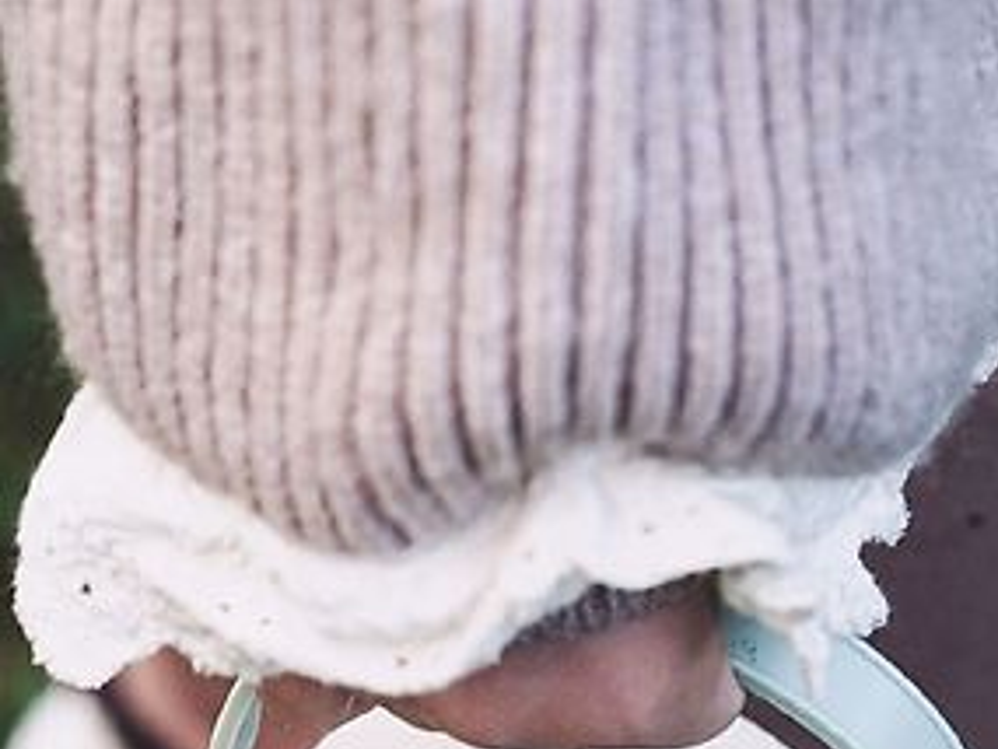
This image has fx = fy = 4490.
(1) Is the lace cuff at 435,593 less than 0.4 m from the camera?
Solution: Nope.
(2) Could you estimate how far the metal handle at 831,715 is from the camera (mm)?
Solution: Roughly 665 mm.
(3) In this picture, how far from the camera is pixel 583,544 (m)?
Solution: Roughly 0.59 m.
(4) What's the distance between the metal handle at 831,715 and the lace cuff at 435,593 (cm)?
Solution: Roughly 9 cm.
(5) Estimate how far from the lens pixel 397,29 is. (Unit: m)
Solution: Roughly 0.56 m.
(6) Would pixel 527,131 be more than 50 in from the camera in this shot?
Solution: Nope.
